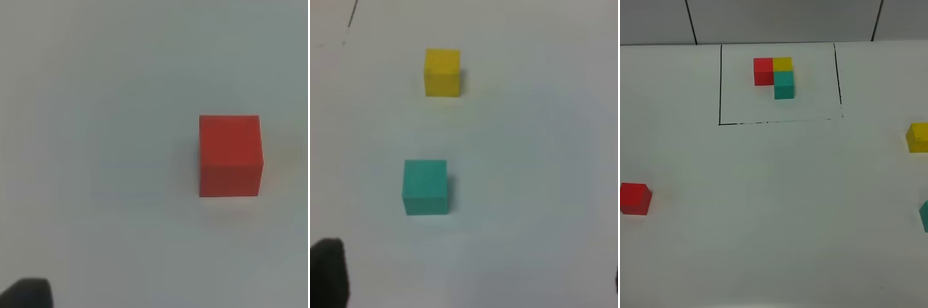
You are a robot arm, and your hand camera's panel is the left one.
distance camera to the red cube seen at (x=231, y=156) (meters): 0.356
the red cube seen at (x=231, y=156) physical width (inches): 1.5
